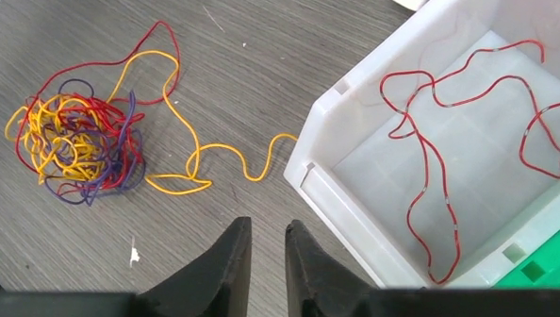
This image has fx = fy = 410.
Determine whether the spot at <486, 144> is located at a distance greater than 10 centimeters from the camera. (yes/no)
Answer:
yes
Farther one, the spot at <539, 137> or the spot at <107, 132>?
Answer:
Probably the spot at <107, 132>.
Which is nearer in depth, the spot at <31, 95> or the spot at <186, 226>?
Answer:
The spot at <186, 226> is nearer.
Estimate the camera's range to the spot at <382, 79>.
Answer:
Roughly 22 centimeters.
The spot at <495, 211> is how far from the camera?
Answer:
Somewhere near 25 centimeters.
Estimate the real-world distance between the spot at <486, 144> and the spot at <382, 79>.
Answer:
roughly 9 centimeters
